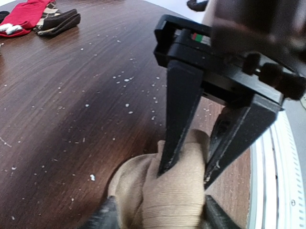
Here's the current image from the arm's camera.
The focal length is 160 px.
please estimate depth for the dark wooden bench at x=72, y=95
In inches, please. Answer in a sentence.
Relative to the camera, the dark wooden bench at x=72, y=95 sits at a depth of 5.9 inches.
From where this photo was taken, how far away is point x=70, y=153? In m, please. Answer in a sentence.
From where the picture was taken, point x=70, y=153 is about 0.117 metres away.
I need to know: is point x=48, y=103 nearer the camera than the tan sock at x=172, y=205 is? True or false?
false
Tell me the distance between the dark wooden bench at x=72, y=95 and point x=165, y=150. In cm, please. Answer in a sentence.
distance from the dark wooden bench at x=72, y=95 to point x=165, y=150 is roughly 11.7 centimetres
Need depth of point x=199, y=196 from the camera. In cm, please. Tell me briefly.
In camera coordinates, point x=199, y=196 has a depth of 7.9 centimetres.
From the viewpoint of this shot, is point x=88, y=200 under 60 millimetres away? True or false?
false
